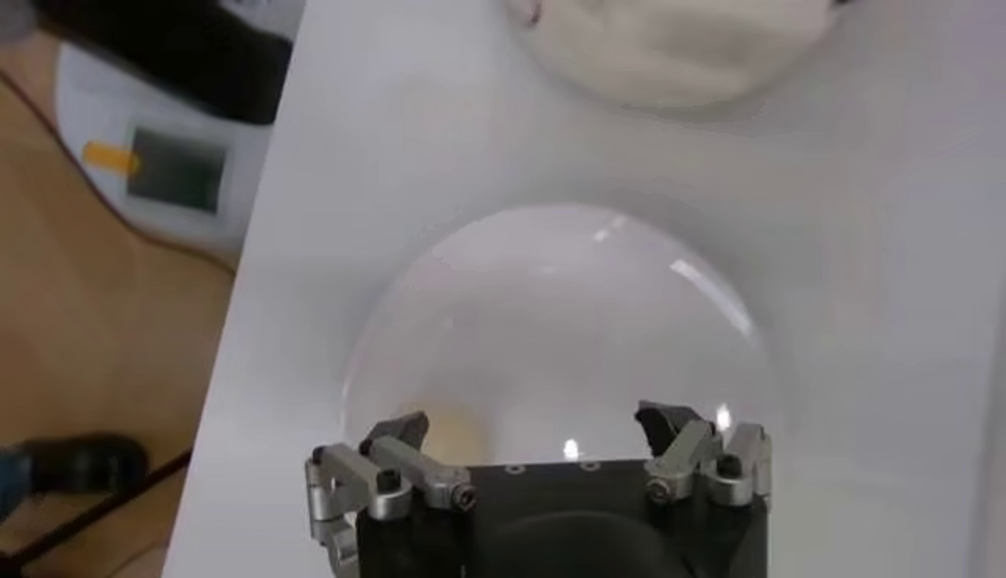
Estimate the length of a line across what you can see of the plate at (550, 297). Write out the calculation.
Actual size ≈ 29.7 cm
Edge pixels: (358, 341), (753, 324)
Size in the image = √((753 - 358)² + (341 - 324)²) = 395 px
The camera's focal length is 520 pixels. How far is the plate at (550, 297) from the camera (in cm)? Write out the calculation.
Distance from the camera = focal length × actual size / size in the image = 520 × 29.7 / 395 = 39.1 cm
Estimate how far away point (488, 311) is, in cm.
38.7
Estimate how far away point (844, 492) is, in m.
0.402
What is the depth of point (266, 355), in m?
0.380
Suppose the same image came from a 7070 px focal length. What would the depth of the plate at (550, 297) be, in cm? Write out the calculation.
Distance from the camera = focal length × actual size / size in the image = 7070 × 29.7 / 395 = 531.6 cm
